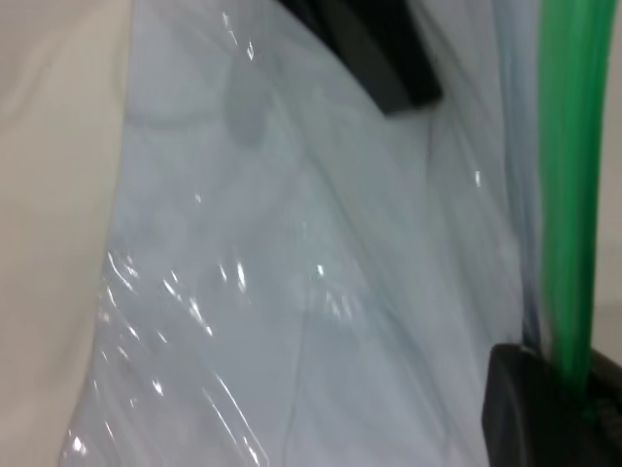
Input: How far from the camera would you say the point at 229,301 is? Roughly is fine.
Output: 11 inches or so.
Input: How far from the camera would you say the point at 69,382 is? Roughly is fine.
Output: 11 inches or so.
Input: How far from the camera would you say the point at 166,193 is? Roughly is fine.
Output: 11 inches or so.
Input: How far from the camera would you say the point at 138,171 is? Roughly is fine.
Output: 11 inches or so.
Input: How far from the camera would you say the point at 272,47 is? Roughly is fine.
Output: 11 inches or so.
